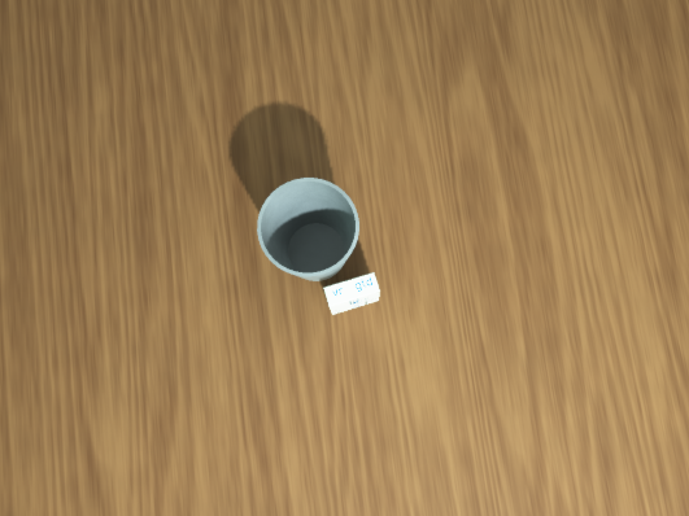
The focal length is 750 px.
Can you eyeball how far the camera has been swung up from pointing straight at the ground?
11°
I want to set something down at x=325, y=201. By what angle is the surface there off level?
83°
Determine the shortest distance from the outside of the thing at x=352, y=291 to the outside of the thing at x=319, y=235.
0.9cm
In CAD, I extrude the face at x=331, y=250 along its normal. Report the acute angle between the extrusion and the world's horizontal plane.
90°
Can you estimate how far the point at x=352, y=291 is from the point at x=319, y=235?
9.0cm
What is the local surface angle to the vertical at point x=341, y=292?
90°
